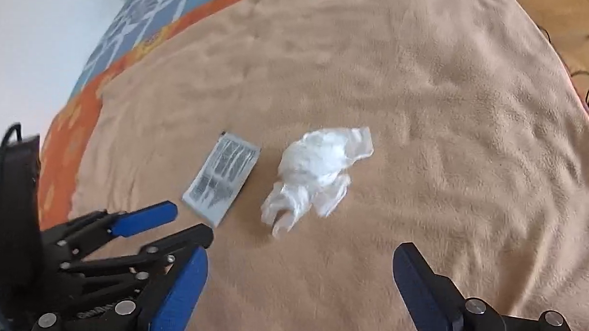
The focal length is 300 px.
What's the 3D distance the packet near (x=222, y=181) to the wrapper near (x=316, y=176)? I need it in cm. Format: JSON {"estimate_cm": 10.5}
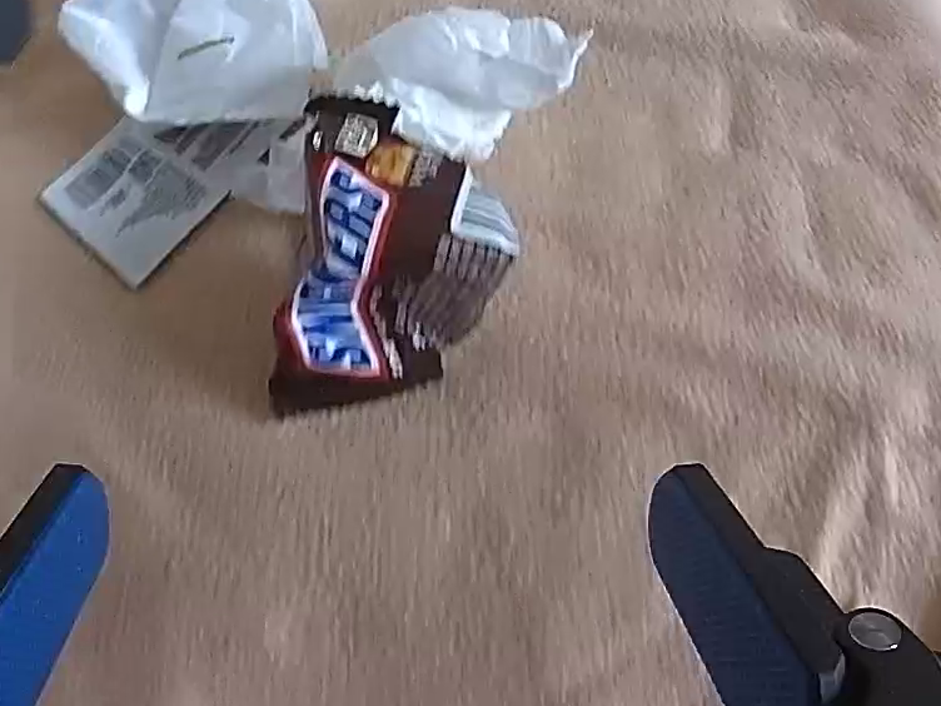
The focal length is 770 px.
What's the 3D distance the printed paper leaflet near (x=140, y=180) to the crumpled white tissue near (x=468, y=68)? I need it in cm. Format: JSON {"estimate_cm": 11.2}
